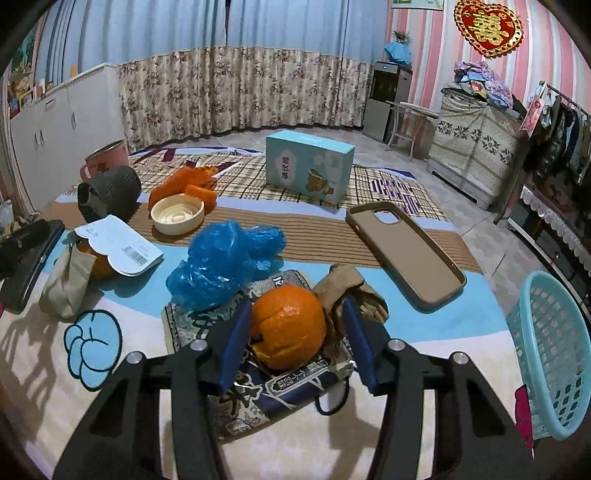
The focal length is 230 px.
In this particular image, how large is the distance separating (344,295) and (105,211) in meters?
0.261

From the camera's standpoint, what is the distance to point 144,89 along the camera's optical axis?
4.524 ft

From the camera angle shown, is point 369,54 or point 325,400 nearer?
point 325,400

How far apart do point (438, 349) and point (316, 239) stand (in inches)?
6.08

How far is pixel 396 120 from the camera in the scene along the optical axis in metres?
2.162

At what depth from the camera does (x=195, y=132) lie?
1.929 m

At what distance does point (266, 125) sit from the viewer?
94.92 inches

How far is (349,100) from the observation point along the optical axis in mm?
2399

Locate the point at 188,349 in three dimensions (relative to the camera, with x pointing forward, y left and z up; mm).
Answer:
(68, 38, -38)

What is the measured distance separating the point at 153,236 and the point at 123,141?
0.213m

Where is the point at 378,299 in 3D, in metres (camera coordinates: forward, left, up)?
(0.141, -0.055, -0.038)

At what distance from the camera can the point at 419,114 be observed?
6.273ft

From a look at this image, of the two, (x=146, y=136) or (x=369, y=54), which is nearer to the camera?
(x=146, y=136)

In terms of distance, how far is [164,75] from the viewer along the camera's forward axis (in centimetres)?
139.3

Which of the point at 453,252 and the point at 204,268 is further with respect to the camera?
the point at 453,252

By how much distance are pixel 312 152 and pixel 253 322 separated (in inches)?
8.25

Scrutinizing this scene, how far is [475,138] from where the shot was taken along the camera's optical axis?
129.3cm

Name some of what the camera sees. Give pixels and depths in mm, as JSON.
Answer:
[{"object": "crumpled blue plastic bag", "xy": [221, 264], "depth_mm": 130}, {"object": "patterned cloth pouch", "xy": [259, 373], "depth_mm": 116}, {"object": "brown paper scrap", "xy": [336, 284], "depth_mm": 133}, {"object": "white label card", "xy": [119, 244], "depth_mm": 158}, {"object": "brown phone case", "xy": [406, 248], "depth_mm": 223}, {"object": "cream lid", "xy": [177, 213], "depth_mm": 233}]
